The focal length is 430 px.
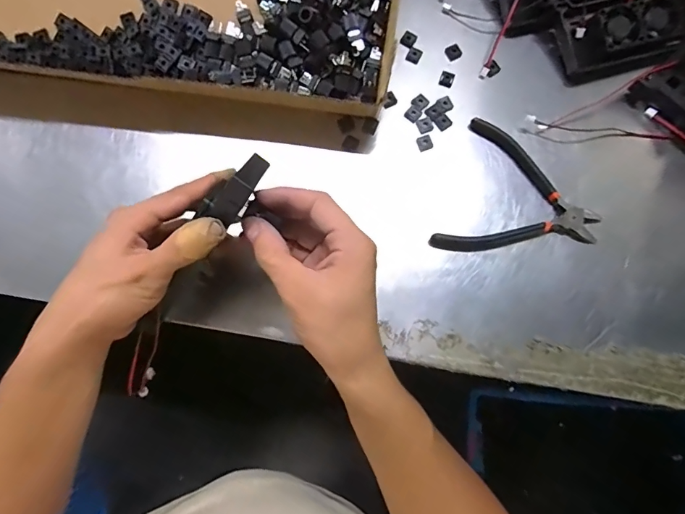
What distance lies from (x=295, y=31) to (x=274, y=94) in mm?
60

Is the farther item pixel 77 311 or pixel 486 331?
pixel 486 331

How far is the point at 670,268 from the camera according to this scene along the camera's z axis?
39.0 centimetres

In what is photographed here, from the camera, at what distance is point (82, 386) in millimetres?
297

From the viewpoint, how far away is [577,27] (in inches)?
16.27

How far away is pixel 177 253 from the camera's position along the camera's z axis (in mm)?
268

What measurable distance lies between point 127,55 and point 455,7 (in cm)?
32.7

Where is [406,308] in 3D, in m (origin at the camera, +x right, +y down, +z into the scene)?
(0.056, 0.045, 0.374)

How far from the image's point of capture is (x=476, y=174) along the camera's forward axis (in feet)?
1.320

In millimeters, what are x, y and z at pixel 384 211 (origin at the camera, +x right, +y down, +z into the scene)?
(40, -43, 400)

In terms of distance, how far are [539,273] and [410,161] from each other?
0.156 metres

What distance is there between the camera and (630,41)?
0.408m

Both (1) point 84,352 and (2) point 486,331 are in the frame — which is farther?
(2) point 486,331

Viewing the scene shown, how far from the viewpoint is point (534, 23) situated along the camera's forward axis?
16.65 inches

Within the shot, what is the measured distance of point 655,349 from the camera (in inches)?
14.59

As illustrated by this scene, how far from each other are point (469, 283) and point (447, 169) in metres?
0.110

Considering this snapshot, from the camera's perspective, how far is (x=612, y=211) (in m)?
0.400

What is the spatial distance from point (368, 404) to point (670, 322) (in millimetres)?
293

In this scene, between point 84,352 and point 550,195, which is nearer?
point 84,352

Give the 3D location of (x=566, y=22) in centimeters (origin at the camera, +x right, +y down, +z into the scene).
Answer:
(21.8, -22.8, 41.6)

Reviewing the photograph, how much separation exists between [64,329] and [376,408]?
203 mm

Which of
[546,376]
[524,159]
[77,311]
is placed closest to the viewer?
[77,311]

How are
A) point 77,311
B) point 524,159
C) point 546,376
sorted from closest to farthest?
point 77,311, point 546,376, point 524,159
